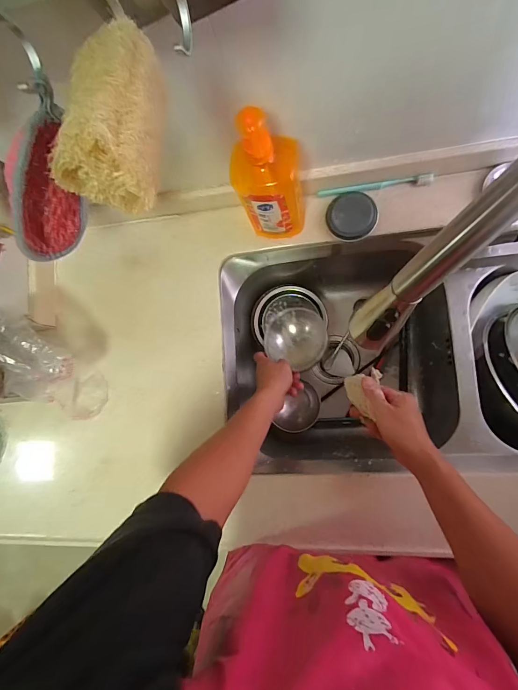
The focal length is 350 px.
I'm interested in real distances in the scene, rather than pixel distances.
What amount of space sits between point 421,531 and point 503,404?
0.241 meters

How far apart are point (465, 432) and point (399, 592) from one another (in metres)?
0.301

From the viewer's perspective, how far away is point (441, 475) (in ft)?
1.358

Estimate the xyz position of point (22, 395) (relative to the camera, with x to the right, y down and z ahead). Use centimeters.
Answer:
(-41.5, 8.8, 60.5)

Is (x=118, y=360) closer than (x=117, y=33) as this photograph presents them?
No

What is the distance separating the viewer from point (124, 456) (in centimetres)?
63.3

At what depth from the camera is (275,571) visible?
0.392 meters

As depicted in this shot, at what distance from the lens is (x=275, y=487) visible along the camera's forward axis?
0.576 m

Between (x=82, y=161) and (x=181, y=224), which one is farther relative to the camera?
(x=181, y=224)

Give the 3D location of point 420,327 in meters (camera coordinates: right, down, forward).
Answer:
(0.338, -0.036, 0.724)

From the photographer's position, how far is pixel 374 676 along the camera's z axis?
0.661 ft

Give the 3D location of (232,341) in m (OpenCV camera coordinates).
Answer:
(-0.050, -0.006, 0.641)

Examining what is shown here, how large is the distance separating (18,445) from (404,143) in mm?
871

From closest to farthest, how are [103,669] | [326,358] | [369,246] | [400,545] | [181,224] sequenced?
[103,669] < [400,545] < [369,246] < [181,224] < [326,358]

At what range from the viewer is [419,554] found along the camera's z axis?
0.497 metres

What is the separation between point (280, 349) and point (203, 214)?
0.297m

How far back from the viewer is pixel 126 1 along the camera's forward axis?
276 mm

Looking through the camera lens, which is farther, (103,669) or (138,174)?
(103,669)

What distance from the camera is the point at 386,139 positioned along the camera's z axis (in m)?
0.520

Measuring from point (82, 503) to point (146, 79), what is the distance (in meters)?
0.676

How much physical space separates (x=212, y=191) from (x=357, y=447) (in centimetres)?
55.5

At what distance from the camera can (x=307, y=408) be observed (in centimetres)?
74.7

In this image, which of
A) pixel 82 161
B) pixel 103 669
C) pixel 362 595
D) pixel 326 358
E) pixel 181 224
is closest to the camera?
pixel 82 161
